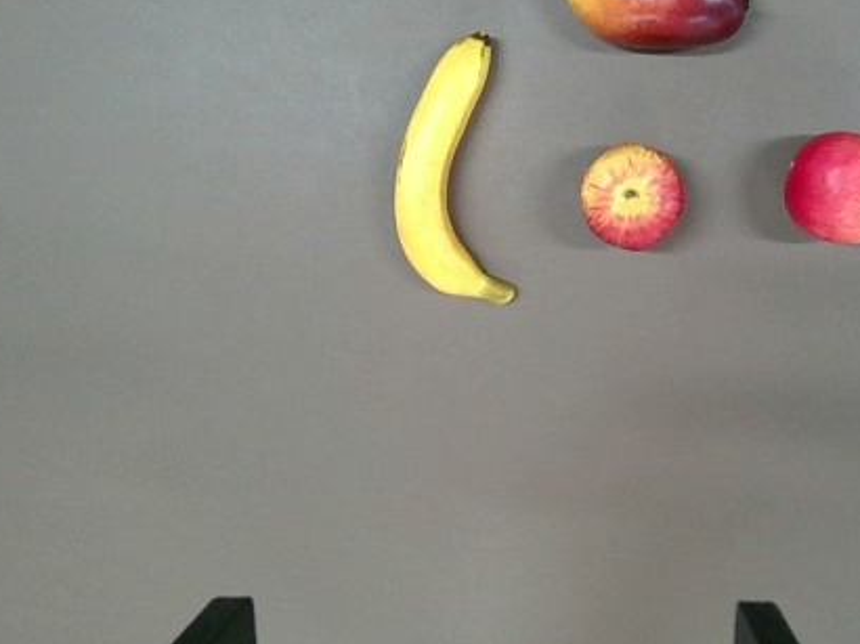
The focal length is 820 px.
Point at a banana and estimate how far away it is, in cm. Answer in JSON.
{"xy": [439, 122], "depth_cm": 56.8}
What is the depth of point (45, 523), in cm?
70.7
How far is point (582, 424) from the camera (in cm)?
64.7
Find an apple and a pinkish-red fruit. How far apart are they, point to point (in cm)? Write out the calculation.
Apple: pixel (634, 196), depth ~ 54.0 cm
Pinkish-red fruit: pixel (848, 191), depth ~ 52.0 cm
Offset in the image plane ~ 13.5 cm
Depth offset = 54.0 - 52.0 = 2.0 cm
Straight-line distance = sqrt(offset in the image plane**2 + depth offset**2) = sqrt(13.5**2 + 2.0**2) = 13.6 cm
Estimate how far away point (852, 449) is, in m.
0.631
